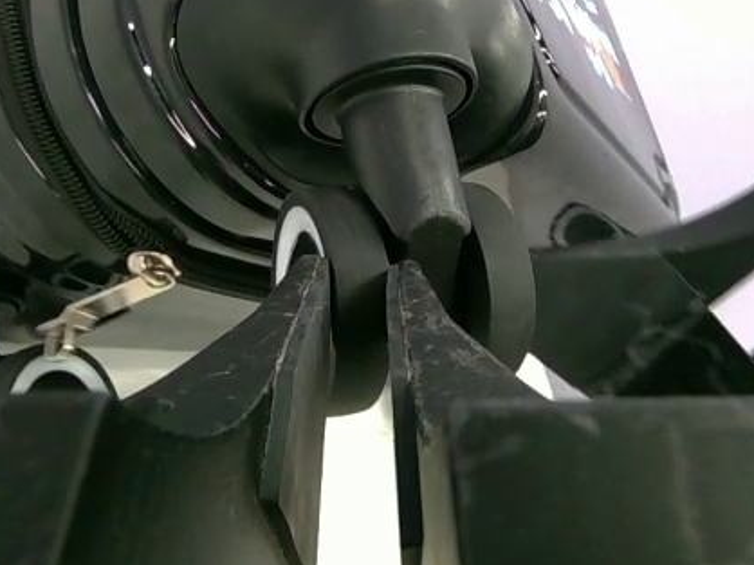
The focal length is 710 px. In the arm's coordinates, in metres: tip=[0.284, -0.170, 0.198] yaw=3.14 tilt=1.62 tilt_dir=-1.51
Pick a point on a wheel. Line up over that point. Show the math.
Wheel: at (495, 307)
Where the gripper would land: (361, 269)
Offset right in the picture ≈ 0.006 m
Offset up in the picture ≈ -0.017 m
Picture right, in the arm's axes = (cos(yaw), sin(yaw)) = (cos(3.14), sin(3.14)) = (-1.000, 0.002)
Picture up, in the arm's axes = (-sin(yaw), cos(yaw)) = (-0.002, -1.000)
Move = offset right · picture right + offset up · picture up = 0.006 · (-1.000, 0.002) + (-0.017) · (-0.002, -1.000) = (-0.006, 0.017) m
Target = tip + move = (0.284, -0.170) + (-0.006, 0.017) = (0.278, -0.153) m
Distance to move = √((-0.006)² + 0.017²) = 0.018 m
Already lined up (within 0.02 m)? 0.018 < 0.02, so yes
